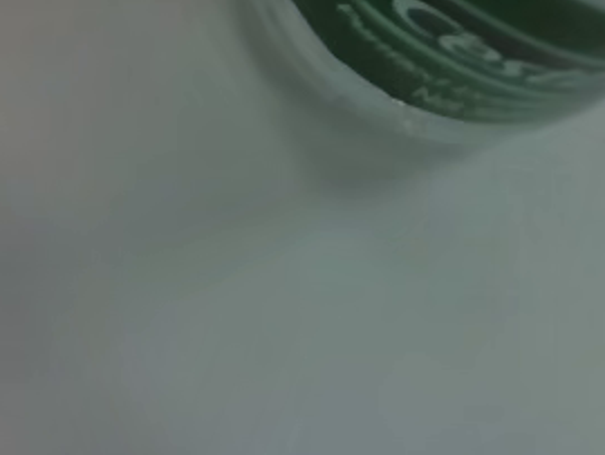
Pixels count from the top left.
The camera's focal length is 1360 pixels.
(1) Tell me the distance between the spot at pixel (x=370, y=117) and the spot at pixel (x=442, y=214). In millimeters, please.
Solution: 22
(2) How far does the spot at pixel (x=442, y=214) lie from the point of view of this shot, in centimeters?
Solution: 19.6
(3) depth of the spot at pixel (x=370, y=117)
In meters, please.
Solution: 0.182
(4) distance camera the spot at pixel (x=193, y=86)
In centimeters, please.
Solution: 19.1
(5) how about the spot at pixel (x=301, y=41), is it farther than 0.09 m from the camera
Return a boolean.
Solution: True
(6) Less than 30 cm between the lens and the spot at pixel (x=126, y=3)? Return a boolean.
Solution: True
